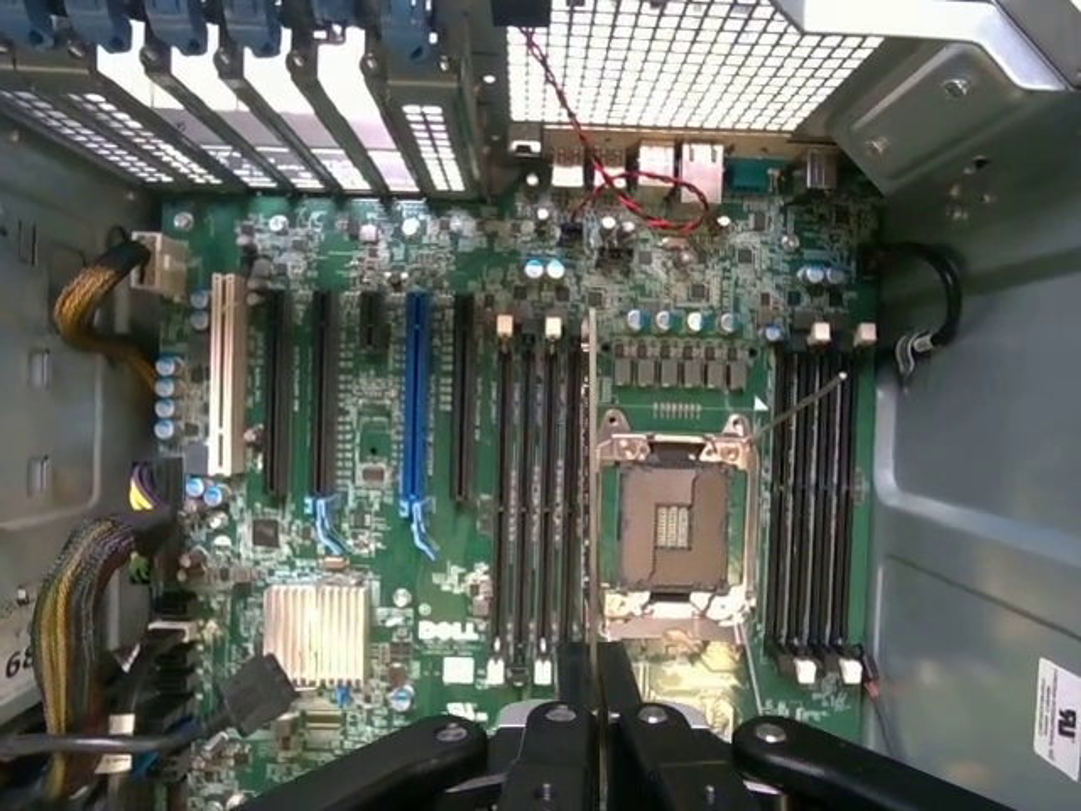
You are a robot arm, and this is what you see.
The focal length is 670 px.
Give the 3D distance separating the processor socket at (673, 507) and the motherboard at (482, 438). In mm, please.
approx 91 millimetres
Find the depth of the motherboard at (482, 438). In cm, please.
It's 29.8 centimetres away.
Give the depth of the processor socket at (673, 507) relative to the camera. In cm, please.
30.0 centimetres, roughly.
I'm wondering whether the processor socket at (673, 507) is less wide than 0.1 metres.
Yes.
